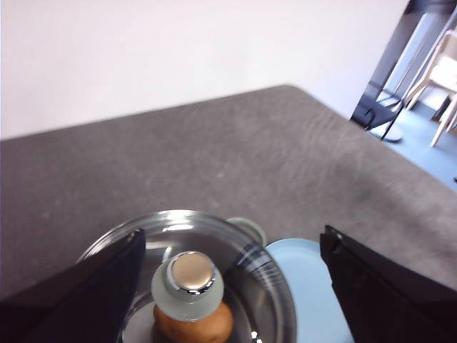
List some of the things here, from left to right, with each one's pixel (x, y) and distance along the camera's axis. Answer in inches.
orange-brown potato: [216, 327]; 13.5 in
silver metal pot: [257, 293]; 16.1 in
light blue plate: [320, 319]; 20.0 in

